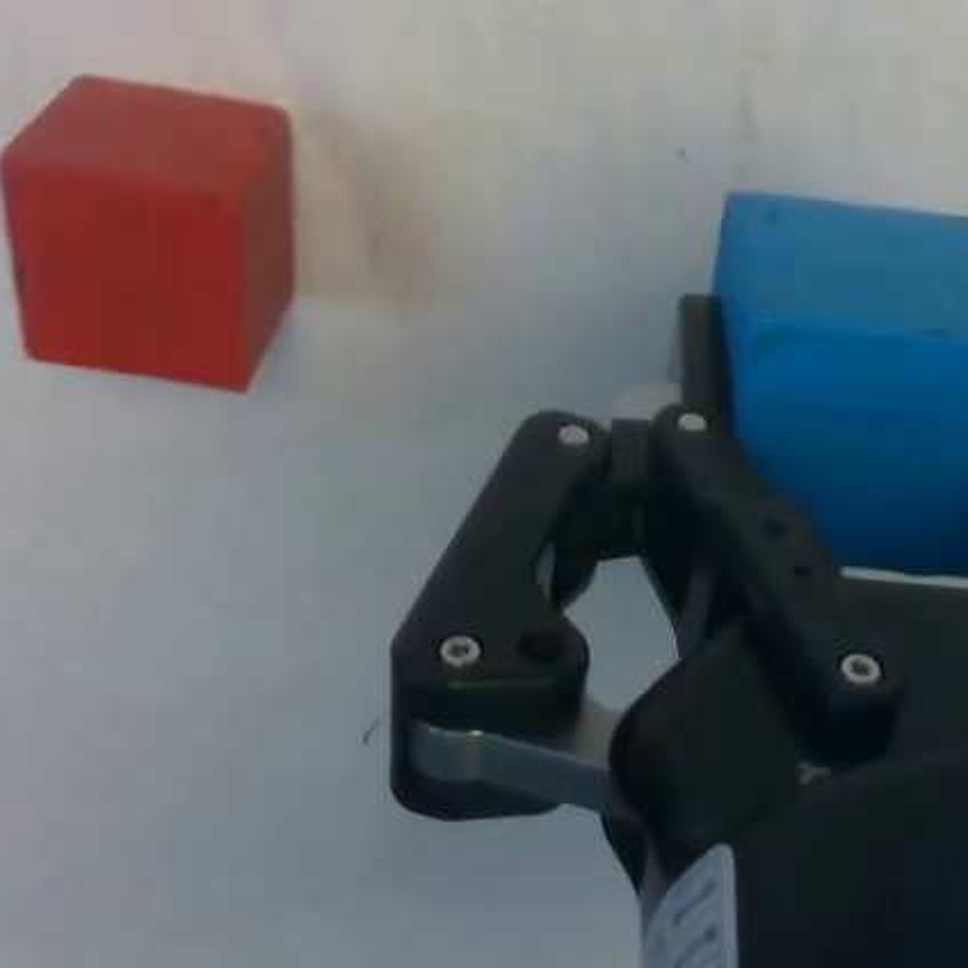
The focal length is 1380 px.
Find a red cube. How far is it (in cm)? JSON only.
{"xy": [149, 195], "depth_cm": 29.0}
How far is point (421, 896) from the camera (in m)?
0.512
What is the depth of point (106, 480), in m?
0.397
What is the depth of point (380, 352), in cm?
37.0
